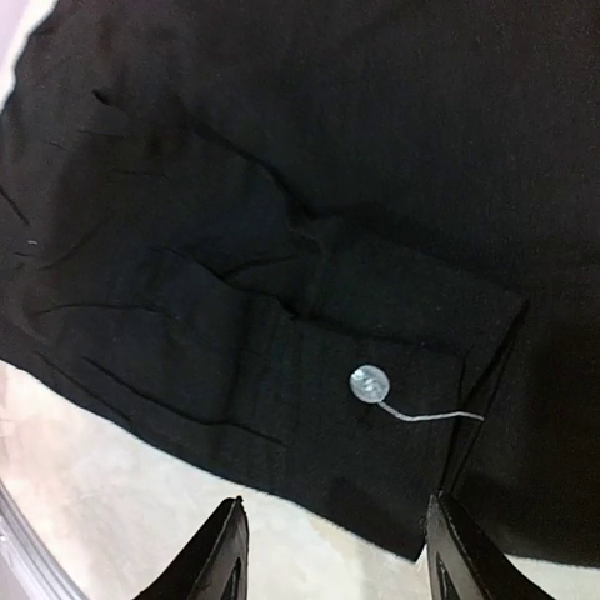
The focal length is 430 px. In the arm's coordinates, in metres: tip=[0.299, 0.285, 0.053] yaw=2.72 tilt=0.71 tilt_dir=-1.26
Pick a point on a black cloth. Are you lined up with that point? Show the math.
Black cloth: pixel (250, 200)
Going straight down, the gripper lands at: (396, 472)
Error right in the image ≈ -0.059 m
Error up in the image ≈ 0.096 m
Image right, in the arm's axes = (cos(yaw), sin(yaw)) = (cos(2.72), sin(2.72)) = (-0.912, 0.409)
Image up, in the arm's axes = (-sin(yaw), cos(yaw)) = (-0.409, -0.912)
Move = error right × image right + error up × image up = -0.059 × (-0.912, 0.409) + 0.096 × (-0.409, -0.912) = (0.015, -0.112) m
Goal = tip + move = (0.299, 0.285) + (0.015, -0.112) = (0.314, 0.173) m
Length of the move = √(0.015² + (-0.112)²) = 0.113 m
Lined up (within 0.02 m)? 0.113 ≥ 0.02, so no
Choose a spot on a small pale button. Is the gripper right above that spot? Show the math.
Small pale button: pixel (370, 384)
Going straight down, the gripper lands at: (396, 472)
Error right in the image ≈ -0.010 m
Error up in the image ≈ 0.029 m
Image right, in the arm's axes = (cos(yaw), sin(yaw)) = (cos(2.72), sin(2.72)) = (-0.912, 0.409)
Image up, in the arm's axes = (-sin(yaw), cos(yaw)) = (-0.409, -0.912)
Move = error right × image right + error up × image up = -0.010 × (-0.912, 0.409) + 0.029 × (-0.409, -0.912) = (-0.003, -0.031) m
Goal = tip + move = (0.299, 0.285) + (-0.003, -0.031) = (0.296, 0.254) m
Length of the move = √((-0.003)² + (-0.031)²) = 0.031 m
Lined up (within 0.02 m)? 0.031 ≥ 0.02, so no
